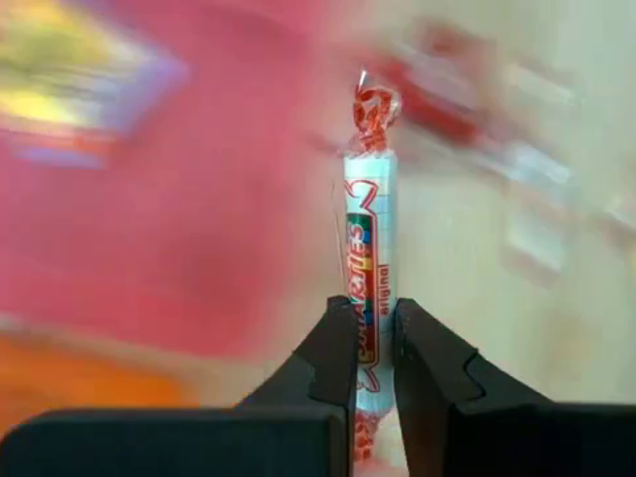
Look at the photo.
- the thin red-and-white wrapped stick at (x=367, y=252) range from camera: 94 mm
- the surface at (x=484, y=135) range from camera: 258 mm
- the surface at (x=52, y=333) range from camera: 251 mm
- the surface at (x=422, y=452) range from camera: 78 mm
- the surface at (x=183, y=220) range from camera: 250 mm
- the surface at (x=477, y=62) range from camera: 255 mm
- camera range to the surface at (x=308, y=129): 251 mm
